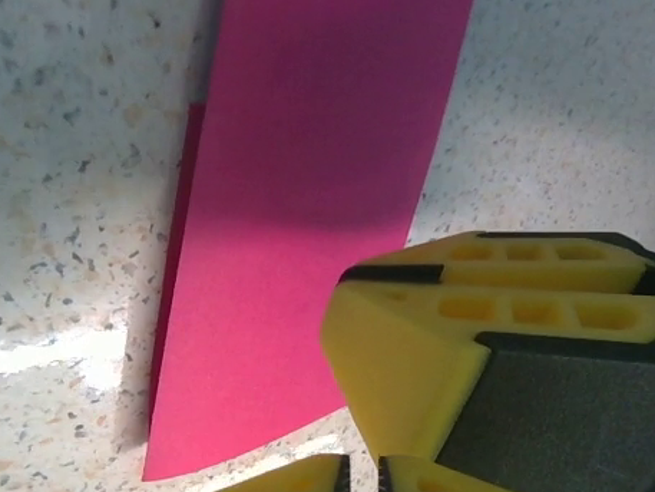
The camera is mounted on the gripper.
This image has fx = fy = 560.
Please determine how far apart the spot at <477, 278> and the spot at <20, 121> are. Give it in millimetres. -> around 91 millimetres
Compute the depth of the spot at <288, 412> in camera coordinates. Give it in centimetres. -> around 18.0 centimetres
